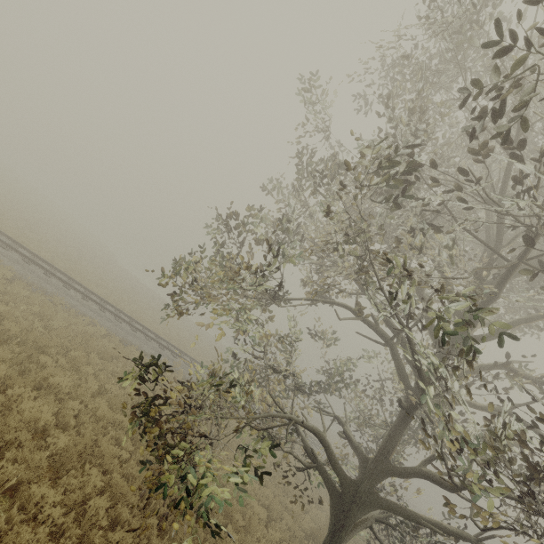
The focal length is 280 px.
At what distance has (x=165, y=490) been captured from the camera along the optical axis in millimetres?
4287

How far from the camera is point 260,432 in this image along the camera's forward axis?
8066mm

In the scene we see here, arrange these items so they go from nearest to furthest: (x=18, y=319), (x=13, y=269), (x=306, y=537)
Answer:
(x=18, y=319) < (x=306, y=537) < (x=13, y=269)

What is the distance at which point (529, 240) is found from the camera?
4.48 m

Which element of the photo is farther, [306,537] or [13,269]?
[13,269]

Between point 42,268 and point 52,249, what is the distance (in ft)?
24.8

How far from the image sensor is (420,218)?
714 centimetres

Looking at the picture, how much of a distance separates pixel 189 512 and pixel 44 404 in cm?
553

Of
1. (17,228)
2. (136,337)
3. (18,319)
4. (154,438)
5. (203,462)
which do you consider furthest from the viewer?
(17,228)

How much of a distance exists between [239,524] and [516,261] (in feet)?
35.4

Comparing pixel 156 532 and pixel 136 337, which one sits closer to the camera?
pixel 156 532

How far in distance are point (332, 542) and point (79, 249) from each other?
31689 millimetres

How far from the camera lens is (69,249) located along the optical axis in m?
26.5

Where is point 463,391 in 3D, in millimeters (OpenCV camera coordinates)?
(2389, 1495, 3583)

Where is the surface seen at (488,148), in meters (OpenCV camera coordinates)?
(3.08, -1.76, 4.11)

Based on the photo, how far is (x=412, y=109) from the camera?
20.5ft

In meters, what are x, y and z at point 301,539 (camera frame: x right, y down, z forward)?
(1.17, 10.56, 11.18)

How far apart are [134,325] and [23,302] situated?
6.92m

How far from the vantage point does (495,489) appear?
4111 mm

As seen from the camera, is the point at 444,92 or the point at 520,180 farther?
the point at 444,92

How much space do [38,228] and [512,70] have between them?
31.0 metres
